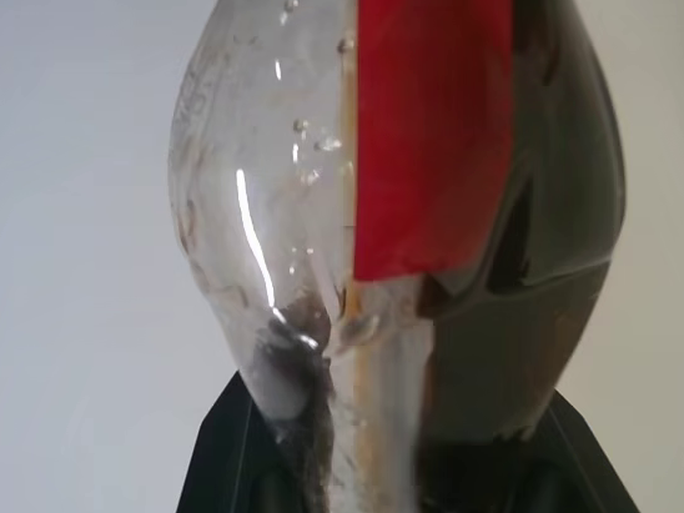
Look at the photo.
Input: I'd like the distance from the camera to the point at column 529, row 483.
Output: Approximately 0.07 m
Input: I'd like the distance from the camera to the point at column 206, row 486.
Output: Approximately 0.06 m
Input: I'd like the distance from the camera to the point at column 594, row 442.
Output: Approximately 0.07 m
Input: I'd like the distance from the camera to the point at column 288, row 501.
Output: Approximately 0.06 m
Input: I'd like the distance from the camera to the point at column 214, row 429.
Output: Approximately 0.07 m
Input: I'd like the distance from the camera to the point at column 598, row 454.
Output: Approximately 0.07 m
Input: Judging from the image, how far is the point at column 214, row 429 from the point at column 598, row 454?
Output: Approximately 0.05 m
